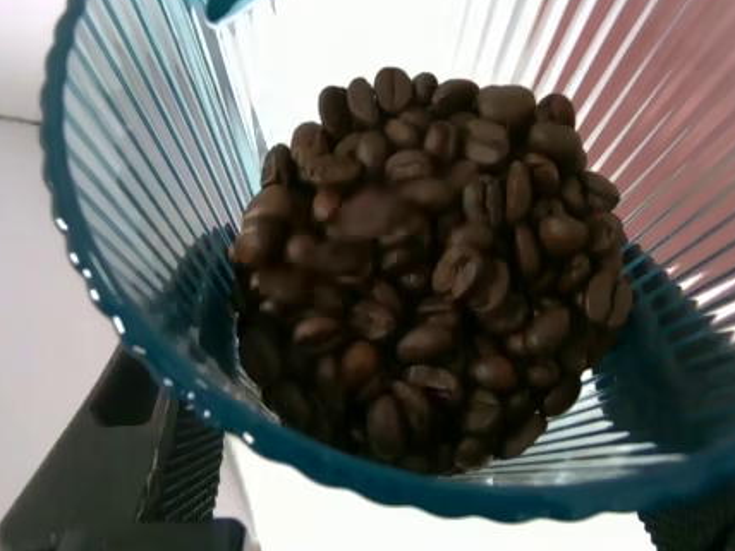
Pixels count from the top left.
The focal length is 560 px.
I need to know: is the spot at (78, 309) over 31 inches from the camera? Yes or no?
no
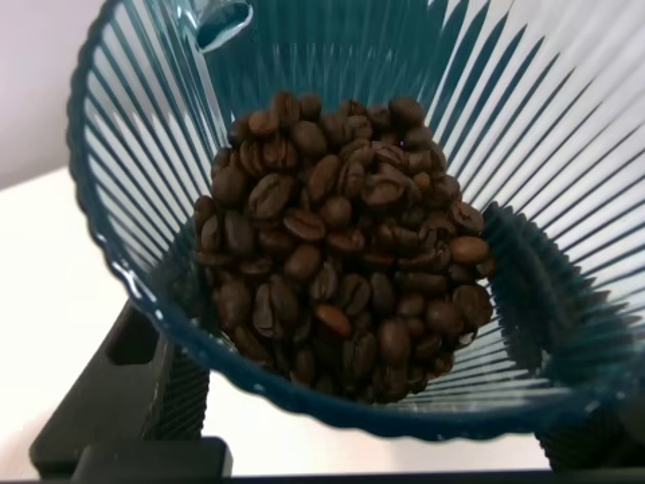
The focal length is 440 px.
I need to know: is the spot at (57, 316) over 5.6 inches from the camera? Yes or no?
yes
